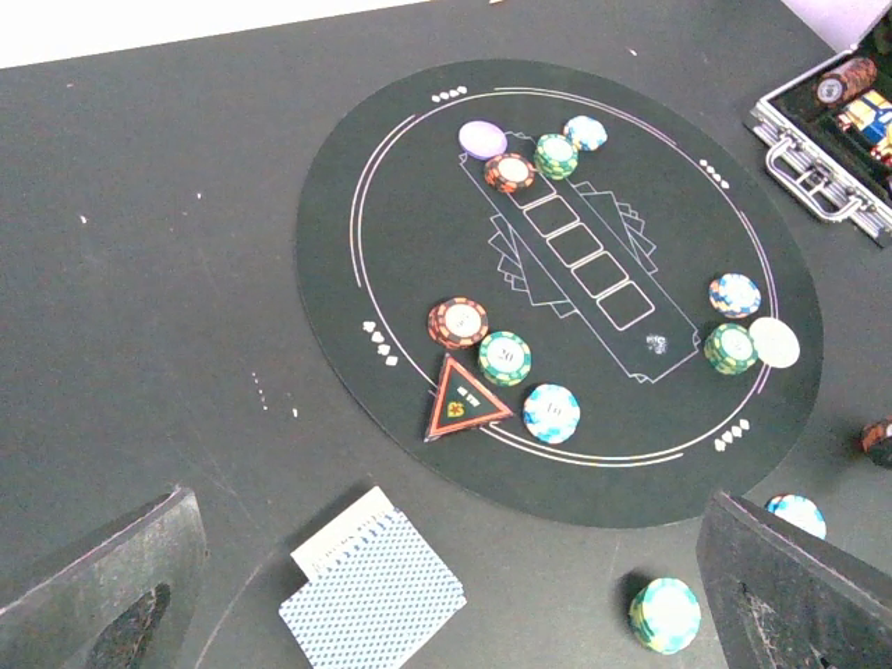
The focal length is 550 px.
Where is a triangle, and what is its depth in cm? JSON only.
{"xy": [466, 404], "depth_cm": 39.4}
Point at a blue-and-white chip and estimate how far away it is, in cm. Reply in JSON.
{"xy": [552, 414], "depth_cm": 40.3}
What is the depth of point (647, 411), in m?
0.431
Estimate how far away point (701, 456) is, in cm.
42.2
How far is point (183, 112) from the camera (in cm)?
48.1
